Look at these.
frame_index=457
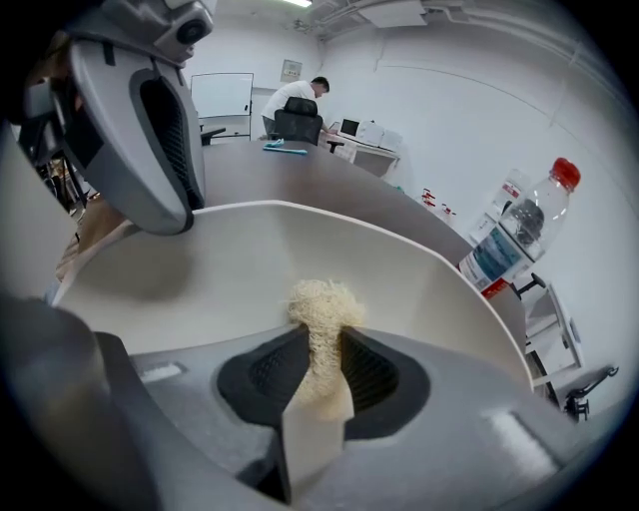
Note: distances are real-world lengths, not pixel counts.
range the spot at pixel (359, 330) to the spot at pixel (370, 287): 32 mm
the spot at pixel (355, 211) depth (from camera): 294 mm
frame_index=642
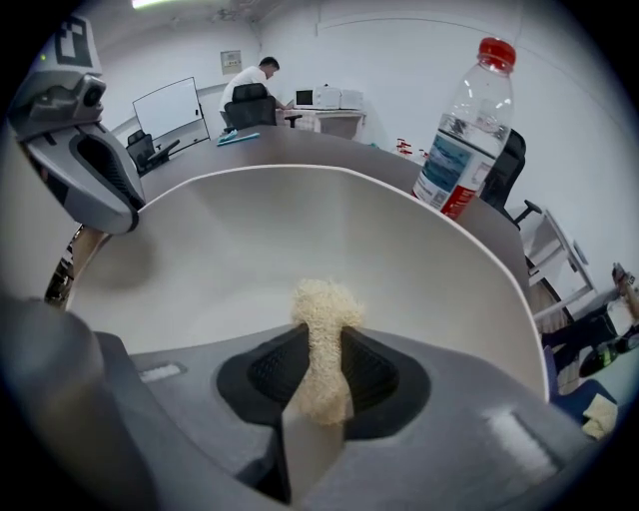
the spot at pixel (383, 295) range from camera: 105 mm
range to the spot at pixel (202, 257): 118 mm
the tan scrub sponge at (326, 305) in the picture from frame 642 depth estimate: 113 mm
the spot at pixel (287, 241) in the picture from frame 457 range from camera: 103 mm
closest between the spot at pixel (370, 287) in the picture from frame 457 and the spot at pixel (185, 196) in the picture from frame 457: the spot at pixel (185, 196) in the picture from frame 457
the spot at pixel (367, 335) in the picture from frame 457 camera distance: 89 mm
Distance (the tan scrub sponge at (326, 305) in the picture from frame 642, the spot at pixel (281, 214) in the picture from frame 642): 78 mm
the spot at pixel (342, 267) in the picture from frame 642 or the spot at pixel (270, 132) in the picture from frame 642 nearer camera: the spot at pixel (342, 267) in the picture from frame 642
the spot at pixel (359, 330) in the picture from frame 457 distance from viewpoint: 101 mm
